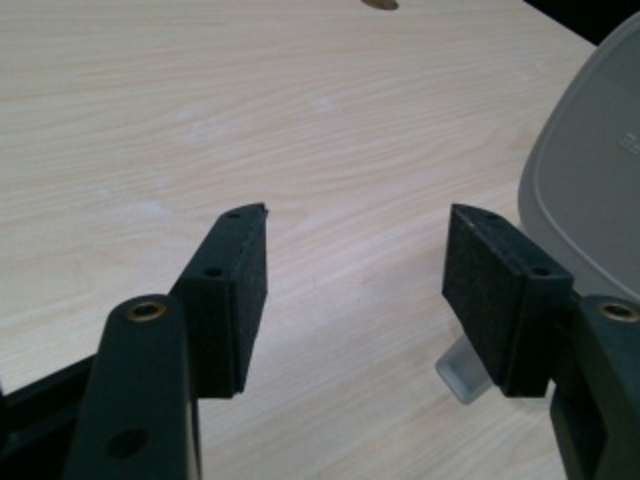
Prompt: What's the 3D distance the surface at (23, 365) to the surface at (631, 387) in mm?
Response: 219 mm.

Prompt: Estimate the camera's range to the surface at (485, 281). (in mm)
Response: 93 mm.

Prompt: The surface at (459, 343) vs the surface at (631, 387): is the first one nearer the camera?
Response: No.

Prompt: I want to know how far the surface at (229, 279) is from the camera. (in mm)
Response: 79 mm.

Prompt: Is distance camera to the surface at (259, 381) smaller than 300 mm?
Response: Yes.

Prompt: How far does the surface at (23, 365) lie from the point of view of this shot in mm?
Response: 190 mm.

